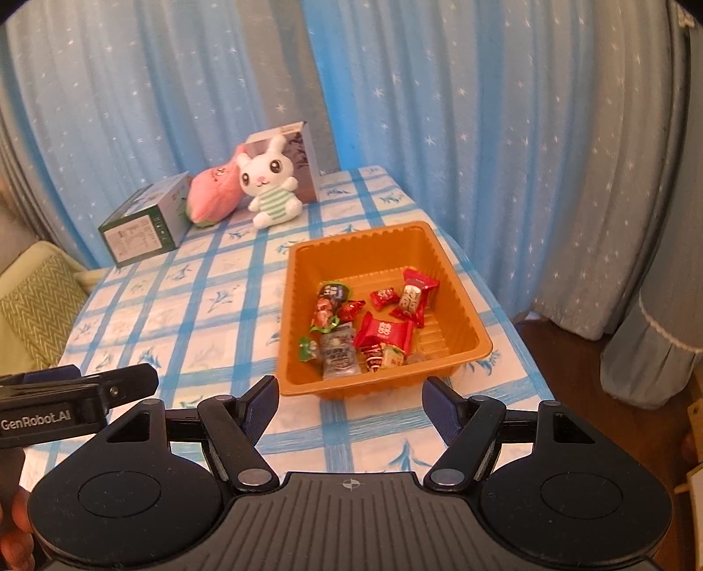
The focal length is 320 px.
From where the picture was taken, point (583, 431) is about 6 centimetres away.
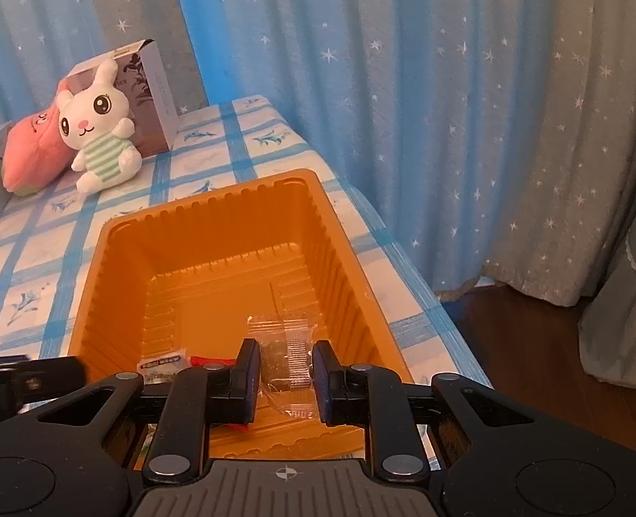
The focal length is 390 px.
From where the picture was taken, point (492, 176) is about 96 centimetres away.
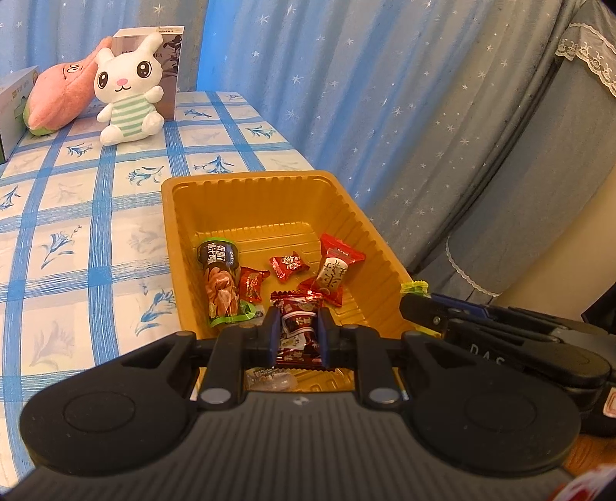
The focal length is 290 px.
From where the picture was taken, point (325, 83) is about 71 centimetres away.
